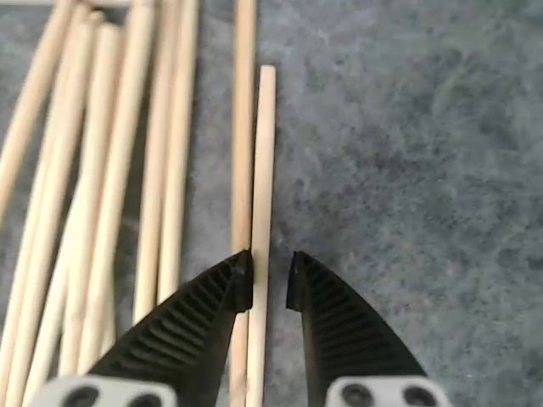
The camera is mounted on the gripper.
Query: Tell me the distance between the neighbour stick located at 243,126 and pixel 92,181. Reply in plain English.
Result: About 51 millimeters.
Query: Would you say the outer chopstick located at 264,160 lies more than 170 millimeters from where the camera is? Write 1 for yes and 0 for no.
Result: 0
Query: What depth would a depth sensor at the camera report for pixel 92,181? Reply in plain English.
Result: About 121 millimeters.
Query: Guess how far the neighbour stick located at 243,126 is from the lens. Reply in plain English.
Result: I'd estimate 120 millimeters.
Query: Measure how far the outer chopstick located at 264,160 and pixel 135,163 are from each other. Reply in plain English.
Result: I'd say 42 millimeters.
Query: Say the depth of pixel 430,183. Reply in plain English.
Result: Roughly 121 millimeters from the viewpoint.
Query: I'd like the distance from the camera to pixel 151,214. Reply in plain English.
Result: Around 124 millimeters.
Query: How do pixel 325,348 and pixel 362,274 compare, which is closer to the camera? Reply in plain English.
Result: Pixel 325,348 is closer.
